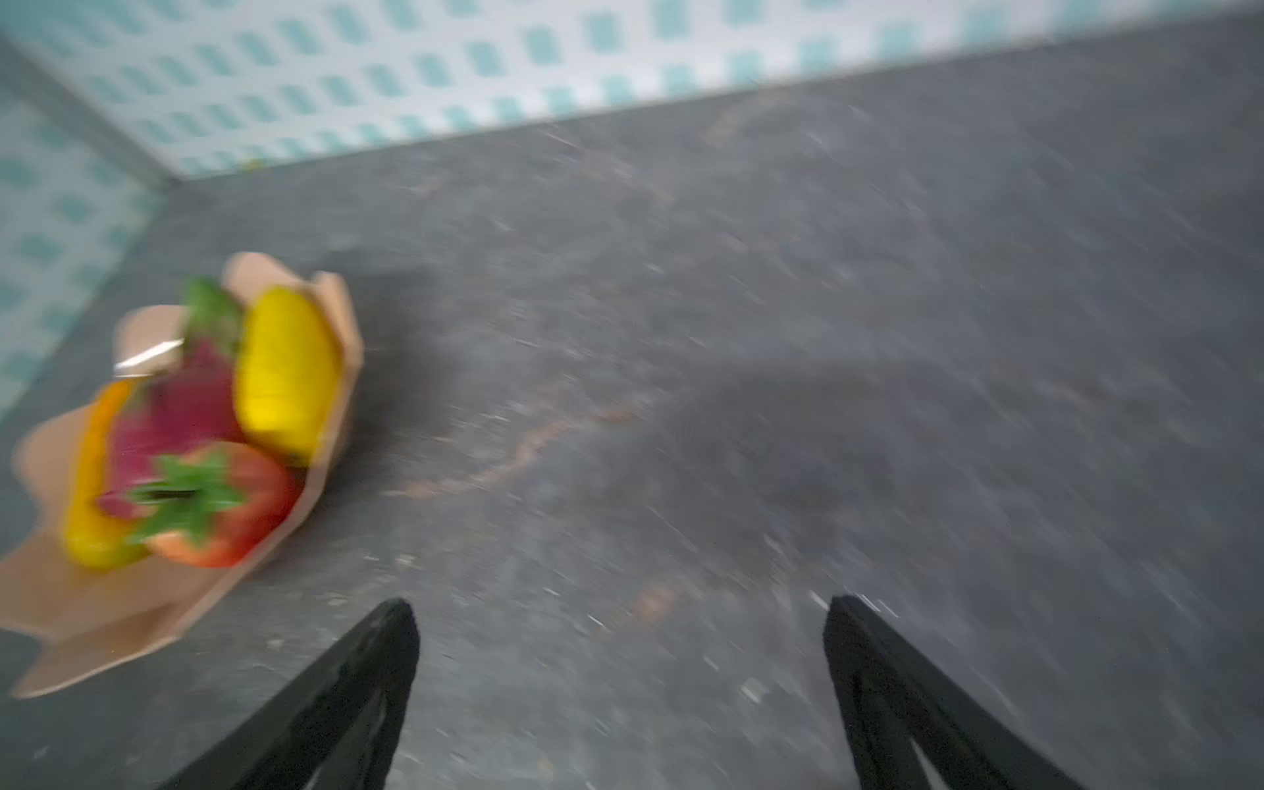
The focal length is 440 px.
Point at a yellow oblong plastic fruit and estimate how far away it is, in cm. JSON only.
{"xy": [291, 352], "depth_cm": 26.3}
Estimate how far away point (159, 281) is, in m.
0.480
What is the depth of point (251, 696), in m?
0.253
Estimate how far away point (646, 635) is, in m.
0.216
